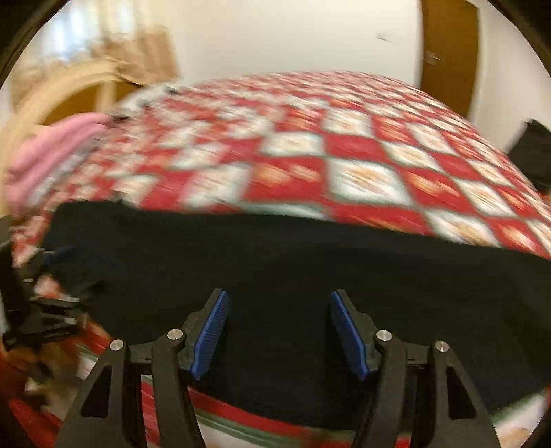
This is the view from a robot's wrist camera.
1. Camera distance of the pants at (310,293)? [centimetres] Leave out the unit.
13.6
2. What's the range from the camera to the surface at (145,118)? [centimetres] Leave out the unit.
65.1
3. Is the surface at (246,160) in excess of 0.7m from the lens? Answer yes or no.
no
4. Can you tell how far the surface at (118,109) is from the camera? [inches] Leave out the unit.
30.0
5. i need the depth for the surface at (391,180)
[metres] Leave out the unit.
0.219
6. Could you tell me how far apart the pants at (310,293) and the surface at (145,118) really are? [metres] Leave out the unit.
0.938
